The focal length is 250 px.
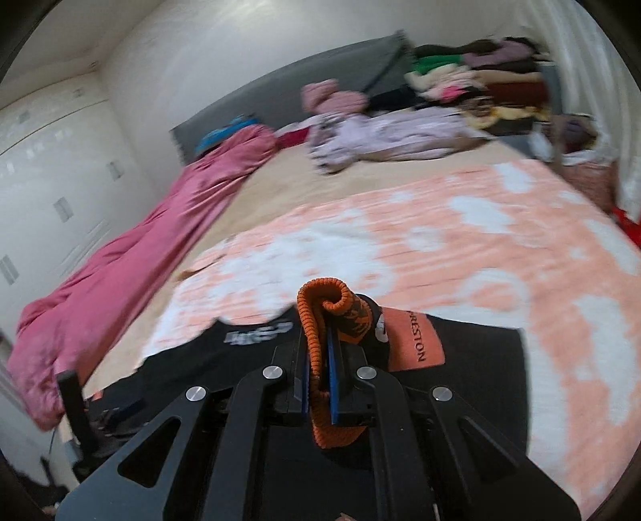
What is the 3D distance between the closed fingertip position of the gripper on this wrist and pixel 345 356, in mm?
42

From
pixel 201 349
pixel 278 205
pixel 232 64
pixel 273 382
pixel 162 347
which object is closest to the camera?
pixel 273 382

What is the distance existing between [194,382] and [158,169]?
279.2 cm

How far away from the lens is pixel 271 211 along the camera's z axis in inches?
27.47

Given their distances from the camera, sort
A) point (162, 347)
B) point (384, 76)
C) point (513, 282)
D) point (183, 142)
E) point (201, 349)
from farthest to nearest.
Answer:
point (183, 142) > point (384, 76) > point (162, 347) > point (201, 349) > point (513, 282)

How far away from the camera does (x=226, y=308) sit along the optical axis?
1.362 feet

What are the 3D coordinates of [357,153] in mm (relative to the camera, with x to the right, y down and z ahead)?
(128, -358, 736)

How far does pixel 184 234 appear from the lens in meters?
0.76

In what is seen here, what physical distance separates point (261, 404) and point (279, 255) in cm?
42.5

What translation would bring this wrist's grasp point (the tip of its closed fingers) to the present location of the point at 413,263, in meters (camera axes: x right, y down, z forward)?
(0.134, -0.036, 0.202)

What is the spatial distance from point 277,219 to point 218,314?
0.31 metres

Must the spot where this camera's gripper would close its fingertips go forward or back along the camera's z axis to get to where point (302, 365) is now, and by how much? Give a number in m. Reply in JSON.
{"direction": "back", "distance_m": 0.046}

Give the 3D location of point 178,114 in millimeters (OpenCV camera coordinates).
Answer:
(-1380, -1465, 1804)

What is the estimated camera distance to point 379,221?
17.41 inches

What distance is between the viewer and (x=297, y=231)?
1.704ft

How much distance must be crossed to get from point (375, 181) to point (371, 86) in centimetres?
137.1

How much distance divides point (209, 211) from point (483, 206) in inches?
35.20

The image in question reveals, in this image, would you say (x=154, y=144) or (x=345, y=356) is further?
(x=154, y=144)

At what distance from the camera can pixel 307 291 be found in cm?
10.2

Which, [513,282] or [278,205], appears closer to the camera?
[513,282]

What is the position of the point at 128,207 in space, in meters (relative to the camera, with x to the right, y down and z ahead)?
(-2.036, -0.594, 2.002)

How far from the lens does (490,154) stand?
0.50 meters

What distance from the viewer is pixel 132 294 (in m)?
0.57

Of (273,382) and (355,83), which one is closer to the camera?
(273,382)

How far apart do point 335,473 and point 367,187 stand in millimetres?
574

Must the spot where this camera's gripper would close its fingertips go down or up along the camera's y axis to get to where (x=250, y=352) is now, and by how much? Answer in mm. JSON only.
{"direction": "down", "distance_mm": 81}

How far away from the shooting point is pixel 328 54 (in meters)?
1.39
